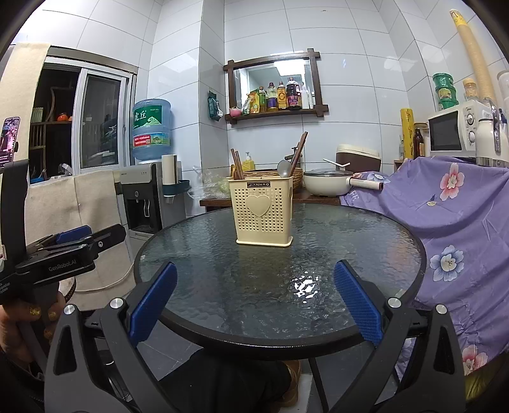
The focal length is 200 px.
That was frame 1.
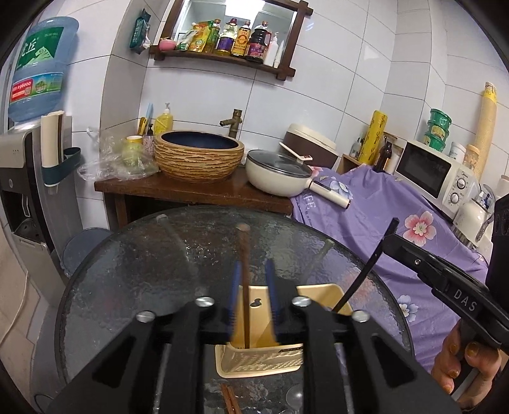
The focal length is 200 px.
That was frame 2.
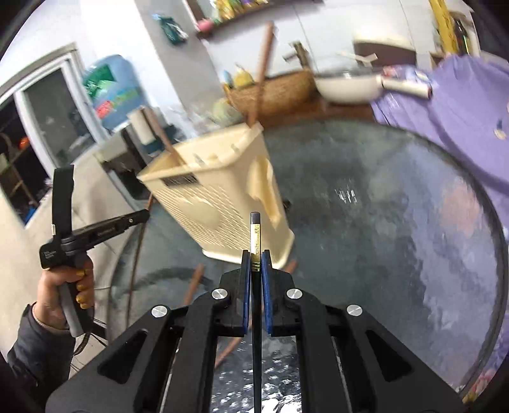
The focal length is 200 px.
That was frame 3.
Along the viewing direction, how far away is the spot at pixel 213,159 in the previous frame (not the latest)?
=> 25.7 inches
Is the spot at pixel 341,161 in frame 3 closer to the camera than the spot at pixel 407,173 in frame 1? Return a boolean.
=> True
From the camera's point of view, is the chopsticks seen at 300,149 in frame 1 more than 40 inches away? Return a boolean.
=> False
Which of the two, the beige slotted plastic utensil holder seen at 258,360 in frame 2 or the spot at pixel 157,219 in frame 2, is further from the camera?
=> The spot at pixel 157,219 in frame 2
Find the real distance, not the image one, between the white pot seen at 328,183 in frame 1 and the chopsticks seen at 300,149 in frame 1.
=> 21.3 inches
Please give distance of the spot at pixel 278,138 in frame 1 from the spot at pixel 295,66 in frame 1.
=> 24.4 inches
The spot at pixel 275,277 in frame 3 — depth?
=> 3.6 inches
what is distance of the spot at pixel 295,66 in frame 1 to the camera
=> 47.7 inches
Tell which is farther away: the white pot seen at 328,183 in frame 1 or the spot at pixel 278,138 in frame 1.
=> The spot at pixel 278,138 in frame 1
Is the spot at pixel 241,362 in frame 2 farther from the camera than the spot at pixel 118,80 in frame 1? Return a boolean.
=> False
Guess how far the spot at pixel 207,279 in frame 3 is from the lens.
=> 10.0 inches
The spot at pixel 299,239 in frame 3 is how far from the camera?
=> 9.9 inches
